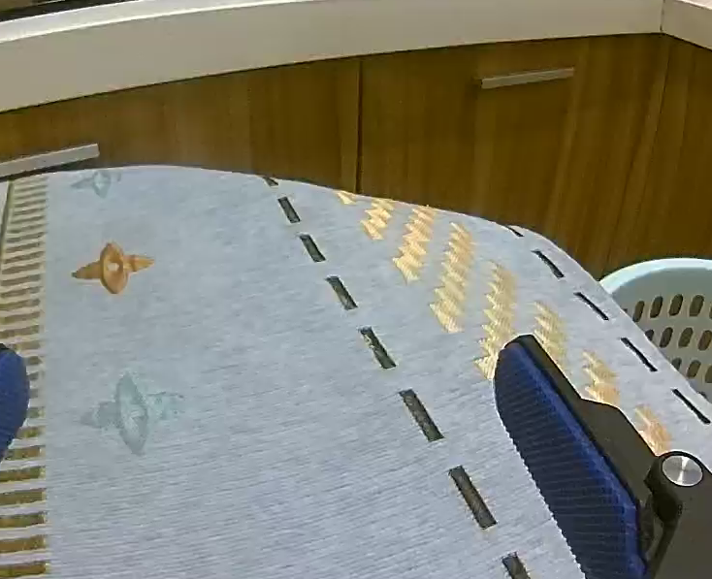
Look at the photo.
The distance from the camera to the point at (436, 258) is 31.4 centimetres.
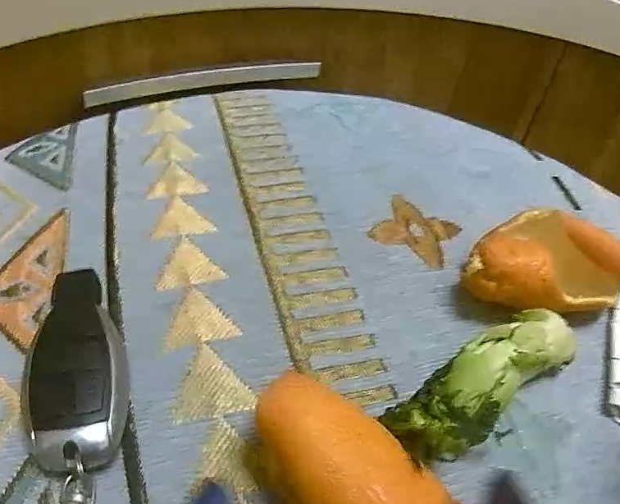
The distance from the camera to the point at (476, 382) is 14.3 centimetres.
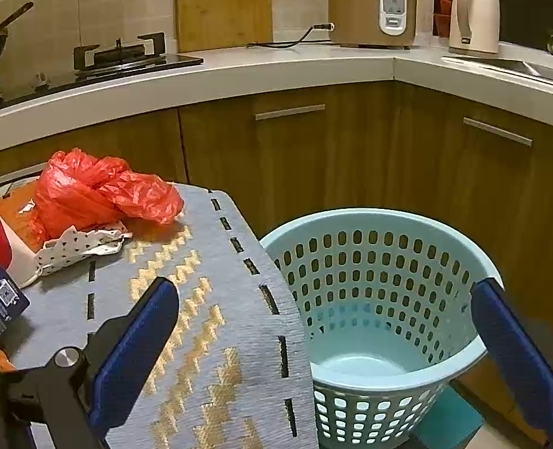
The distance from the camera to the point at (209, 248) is 30.0 centimetres.
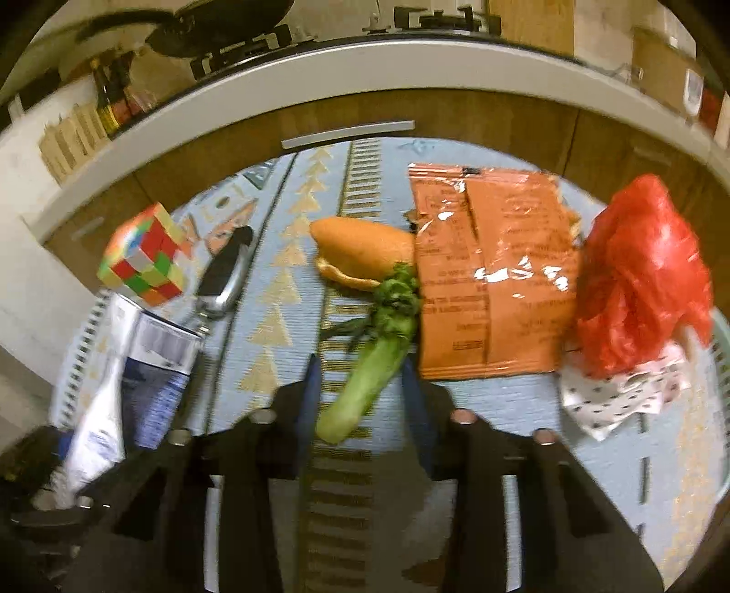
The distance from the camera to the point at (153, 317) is 9.6 centimetres.
